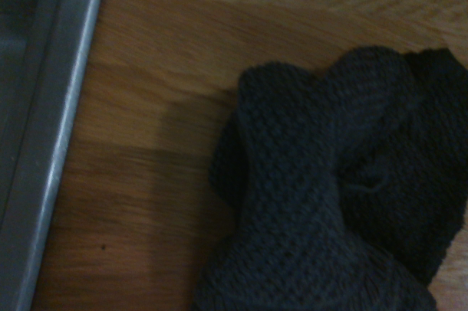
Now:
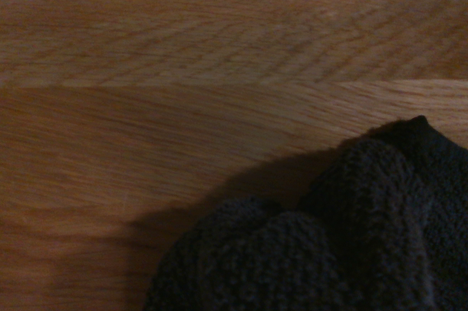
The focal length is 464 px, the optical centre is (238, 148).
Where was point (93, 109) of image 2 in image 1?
[213, 15]
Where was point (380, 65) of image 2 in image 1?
[423, 7]
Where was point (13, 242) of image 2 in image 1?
[155, 89]
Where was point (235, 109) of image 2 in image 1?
[306, 26]
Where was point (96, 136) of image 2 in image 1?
[212, 33]
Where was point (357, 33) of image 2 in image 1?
out of view
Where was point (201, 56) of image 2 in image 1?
out of view
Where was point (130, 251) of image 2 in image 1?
[221, 107]
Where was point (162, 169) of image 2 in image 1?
[249, 60]
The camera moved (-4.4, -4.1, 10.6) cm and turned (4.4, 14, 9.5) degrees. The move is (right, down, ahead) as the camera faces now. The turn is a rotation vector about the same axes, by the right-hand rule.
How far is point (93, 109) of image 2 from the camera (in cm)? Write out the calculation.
In image 1: (213, 15)
Lens distortion: small
Without the rotation = (213, 15) rotated by (-4.4, -14, -9.5) degrees = (78, 63)
Parallax in y = 63 - 109 = -46 px
Pixels from centre = 63 - 148 = -85 px
Depth = (focal length * move down - pixels from centre * move ahead) / parallax = (464 * (-4.1) - (-85) * 10.6) / (-46) = (-1902.4 - (-901)) / (-46) = -1001.4 / (-46) = 21.8 cm
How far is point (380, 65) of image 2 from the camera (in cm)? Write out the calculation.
In image 1: (423, 7)
Lens distortion: small
Without the rotation = (423, 7) rotated by (-4.4, -14, -9.5) degrees = (279, 35)
Parallax in x = 279 - 380 = -101 px
Pixels from centre = 279 - 238 = 41 px
Depth = (focal length * move right - pixels from centre * move ahead) / parallax = (464 * (-4.4) - 41 * 10.6) / (-101) = (-2041.6 - 434.6) / (-101) = -2476.2 / (-101) = 24.5 cm
